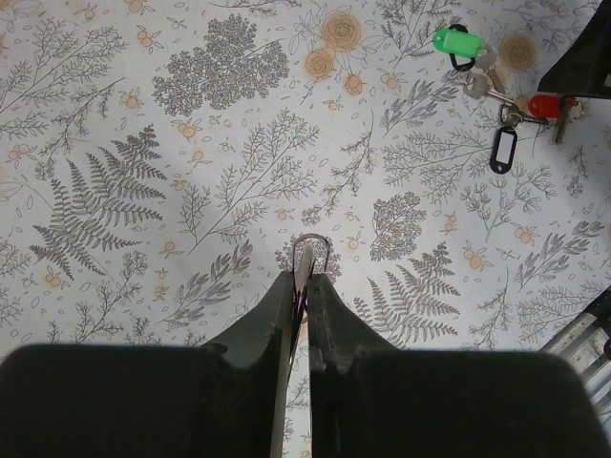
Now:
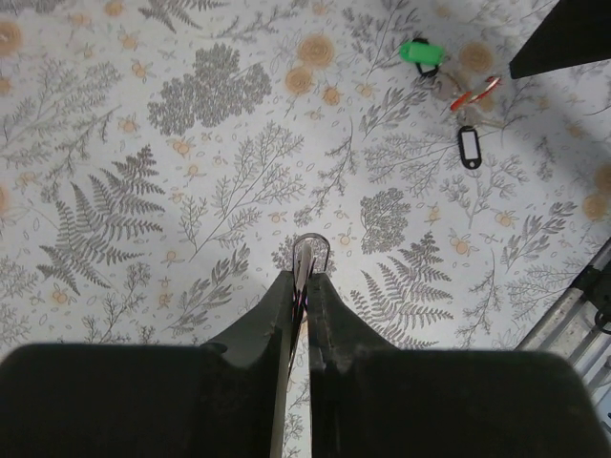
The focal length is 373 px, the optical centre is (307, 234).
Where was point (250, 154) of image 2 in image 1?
[260, 143]
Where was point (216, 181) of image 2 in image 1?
[221, 170]
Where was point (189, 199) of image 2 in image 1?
[192, 188]
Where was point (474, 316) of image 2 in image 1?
[479, 333]
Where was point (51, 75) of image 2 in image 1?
[48, 37]
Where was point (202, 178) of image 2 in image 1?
[207, 166]
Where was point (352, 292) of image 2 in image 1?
[356, 299]
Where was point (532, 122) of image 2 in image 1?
[569, 131]
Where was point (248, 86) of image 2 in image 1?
[264, 66]
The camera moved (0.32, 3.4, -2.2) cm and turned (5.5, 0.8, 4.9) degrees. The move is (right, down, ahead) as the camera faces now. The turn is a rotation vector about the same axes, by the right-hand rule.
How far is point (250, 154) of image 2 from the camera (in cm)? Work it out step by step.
In image 1: (260, 143)
Lens distortion: small
With the camera's turn undone = (260, 143) rotated by (-5.5, -0.8, -4.9) degrees = (250, 184)
Disparity in y = 184 - 154 = 30 px
Pixels from centre = 184 - 234 = -50 px
Depth = (focal length × move down - pixels from centre × move ahead) / disparity = (373 × 3.4 - (-50) × (-2.2)) / 30 = (1268.2 - 110) / 30 = 1158.2 / 30 = 38.6 cm
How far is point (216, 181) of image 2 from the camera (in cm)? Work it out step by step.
In image 1: (221, 170)
Lens distortion: small
With the camera's turn undone = (221, 170) rotated by (-5.5, -0.8, -4.9) degrees = (213, 214)
Disparity in y = 214 - 181 = 33 px
Pixels from centre = 214 - 234 = -20 px
Depth = (focal length × move down - pixels from centre × move ahead) / disparity = (373 × 3.4 - (-20) × (-2.2)) / 33 = (1268.2 - 44) / 33 = 1224.2 / 33 = 37.1 cm
